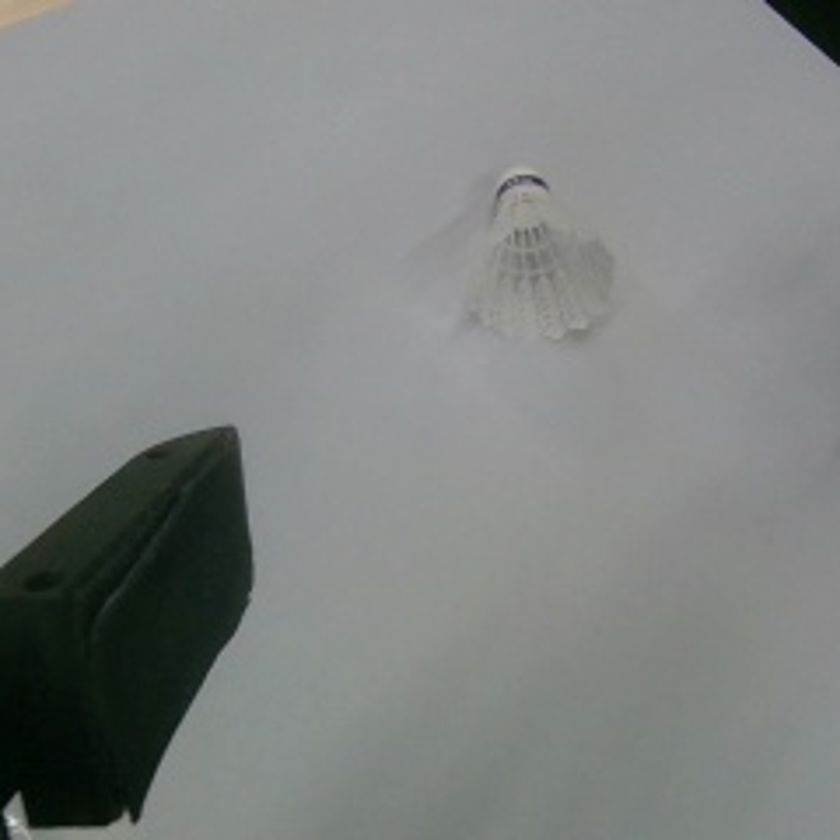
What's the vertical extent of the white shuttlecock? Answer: about 3.0 cm
